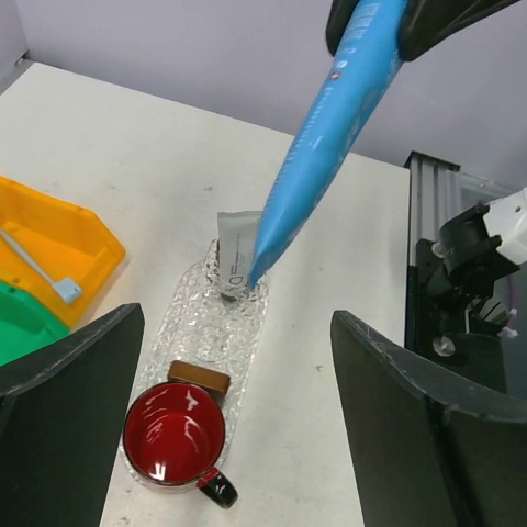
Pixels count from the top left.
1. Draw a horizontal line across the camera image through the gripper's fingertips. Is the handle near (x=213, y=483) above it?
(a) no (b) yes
a
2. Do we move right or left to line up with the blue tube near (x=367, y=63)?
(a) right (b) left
a
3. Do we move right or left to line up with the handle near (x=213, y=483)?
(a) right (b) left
b
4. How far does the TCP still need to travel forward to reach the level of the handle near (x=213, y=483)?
0.3 inches
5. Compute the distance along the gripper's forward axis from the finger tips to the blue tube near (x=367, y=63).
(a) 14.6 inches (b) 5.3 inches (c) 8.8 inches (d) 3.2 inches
d
